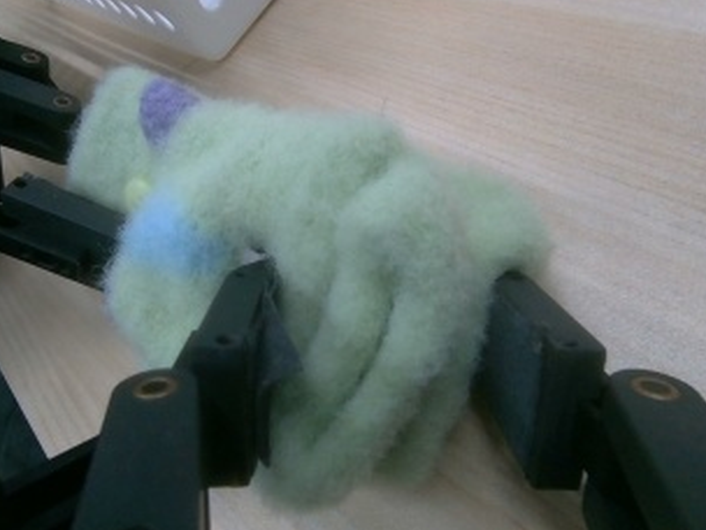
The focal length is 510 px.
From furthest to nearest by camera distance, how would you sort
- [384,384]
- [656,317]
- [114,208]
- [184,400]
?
1. [114,208]
2. [656,317]
3. [384,384]
4. [184,400]

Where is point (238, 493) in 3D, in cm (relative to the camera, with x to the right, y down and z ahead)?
(-2.7, 5.4, 11.8)

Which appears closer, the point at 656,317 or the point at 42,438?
the point at 656,317

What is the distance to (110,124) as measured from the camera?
0.13 metres

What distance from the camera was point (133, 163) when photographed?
0.13 meters

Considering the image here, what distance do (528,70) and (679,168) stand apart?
47mm

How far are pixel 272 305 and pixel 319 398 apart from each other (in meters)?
0.02

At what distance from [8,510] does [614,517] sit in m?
0.07

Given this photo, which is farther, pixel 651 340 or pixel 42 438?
pixel 42 438

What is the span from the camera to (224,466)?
0.07 meters

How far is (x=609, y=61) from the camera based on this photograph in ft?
0.43

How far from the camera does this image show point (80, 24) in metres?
0.26

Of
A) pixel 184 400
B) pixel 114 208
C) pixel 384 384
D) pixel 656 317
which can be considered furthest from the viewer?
pixel 114 208

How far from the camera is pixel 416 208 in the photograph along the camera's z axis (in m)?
0.08

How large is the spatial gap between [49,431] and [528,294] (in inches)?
5.83

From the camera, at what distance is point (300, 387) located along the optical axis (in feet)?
0.28

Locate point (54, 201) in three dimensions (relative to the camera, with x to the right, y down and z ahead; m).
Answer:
(-0.073, -0.016, 0.119)

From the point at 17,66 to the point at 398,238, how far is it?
14.1 centimetres

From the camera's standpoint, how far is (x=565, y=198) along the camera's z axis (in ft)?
0.39

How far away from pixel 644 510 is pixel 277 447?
0.174ft

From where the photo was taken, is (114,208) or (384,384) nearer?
(384,384)

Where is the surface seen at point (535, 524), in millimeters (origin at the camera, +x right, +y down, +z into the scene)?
(34, 48, 95)

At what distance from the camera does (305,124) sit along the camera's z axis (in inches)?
3.67
